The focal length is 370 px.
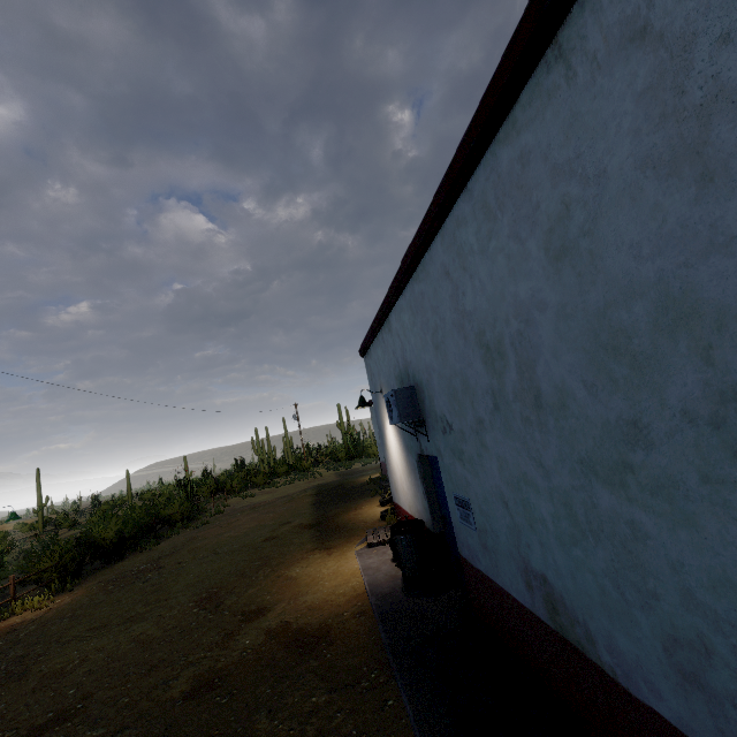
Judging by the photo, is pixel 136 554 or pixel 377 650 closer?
pixel 377 650

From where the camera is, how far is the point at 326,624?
5.82 m

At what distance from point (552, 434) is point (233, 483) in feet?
106

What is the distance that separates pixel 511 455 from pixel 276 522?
13.1m

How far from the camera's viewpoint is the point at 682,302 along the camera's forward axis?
169cm

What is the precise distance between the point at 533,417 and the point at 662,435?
110 cm

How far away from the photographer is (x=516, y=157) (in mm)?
2637

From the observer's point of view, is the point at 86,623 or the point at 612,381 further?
the point at 86,623

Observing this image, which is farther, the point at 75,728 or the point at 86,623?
the point at 86,623

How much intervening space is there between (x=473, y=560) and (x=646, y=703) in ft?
8.47

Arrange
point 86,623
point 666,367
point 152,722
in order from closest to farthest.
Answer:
point 666,367 < point 152,722 < point 86,623

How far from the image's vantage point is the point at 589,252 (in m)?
2.16

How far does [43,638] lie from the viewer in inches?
305

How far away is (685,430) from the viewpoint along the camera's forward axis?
178 centimetres

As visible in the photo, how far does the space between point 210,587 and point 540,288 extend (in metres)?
9.35

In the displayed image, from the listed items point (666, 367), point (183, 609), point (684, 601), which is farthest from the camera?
point (183, 609)

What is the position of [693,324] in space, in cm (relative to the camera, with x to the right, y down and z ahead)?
(147, -20, 166)

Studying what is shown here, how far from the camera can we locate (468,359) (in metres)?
3.98

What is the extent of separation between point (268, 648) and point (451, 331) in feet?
17.5

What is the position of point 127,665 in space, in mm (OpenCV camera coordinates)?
(-3821, 4696, 5836)

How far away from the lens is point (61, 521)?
52.7 m

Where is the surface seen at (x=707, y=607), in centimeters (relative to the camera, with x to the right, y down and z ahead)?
(169, 119, 183)

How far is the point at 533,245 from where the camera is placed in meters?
2.62
